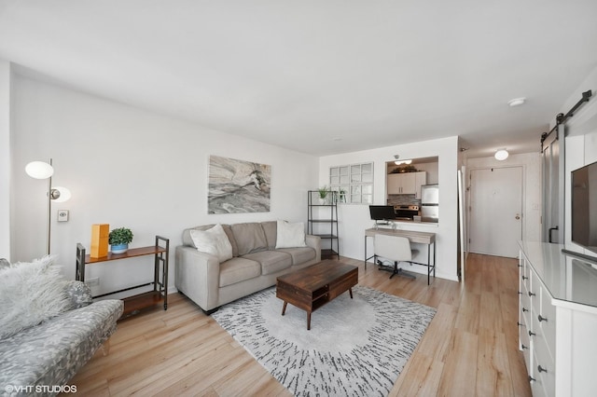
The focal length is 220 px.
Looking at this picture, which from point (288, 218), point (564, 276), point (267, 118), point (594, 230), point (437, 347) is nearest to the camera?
point (564, 276)

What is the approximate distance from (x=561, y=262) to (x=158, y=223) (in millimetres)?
3939

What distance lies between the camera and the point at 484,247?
5250 millimetres

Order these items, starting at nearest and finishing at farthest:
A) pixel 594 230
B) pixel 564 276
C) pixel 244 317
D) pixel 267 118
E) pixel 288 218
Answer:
pixel 564 276 < pixel 594 230 < pixel 244 317 < pixel 267 118 < pixel 288 218

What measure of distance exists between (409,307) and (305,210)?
2918mm

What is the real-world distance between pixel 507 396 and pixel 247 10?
9.73 feet

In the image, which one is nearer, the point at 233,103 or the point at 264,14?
the point at 264,14

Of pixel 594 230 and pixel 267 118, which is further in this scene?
pixel 267 118

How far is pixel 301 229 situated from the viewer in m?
3.92

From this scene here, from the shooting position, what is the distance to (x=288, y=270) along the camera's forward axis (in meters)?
3.28

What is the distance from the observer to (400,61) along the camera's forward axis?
1.69m

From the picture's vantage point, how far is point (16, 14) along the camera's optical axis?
1.32 meters

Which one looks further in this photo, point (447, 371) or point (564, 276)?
point (447, 371)

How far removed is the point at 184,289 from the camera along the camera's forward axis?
2.75 meters

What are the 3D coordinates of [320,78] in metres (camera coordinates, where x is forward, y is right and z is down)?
(1.95, 0.20, -1.08)

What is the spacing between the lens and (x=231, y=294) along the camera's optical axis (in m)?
2.61

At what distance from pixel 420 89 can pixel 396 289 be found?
8.67 feet

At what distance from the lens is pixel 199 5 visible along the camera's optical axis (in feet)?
4.01

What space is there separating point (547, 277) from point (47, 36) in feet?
11.5

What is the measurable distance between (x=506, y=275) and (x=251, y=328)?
4.46m

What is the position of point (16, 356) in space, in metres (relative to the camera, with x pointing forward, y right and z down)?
(1.08, -1.41, 0.79)

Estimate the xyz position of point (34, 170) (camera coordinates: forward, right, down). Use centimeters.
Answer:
(178, -217, -23)

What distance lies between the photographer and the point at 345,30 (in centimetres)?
139
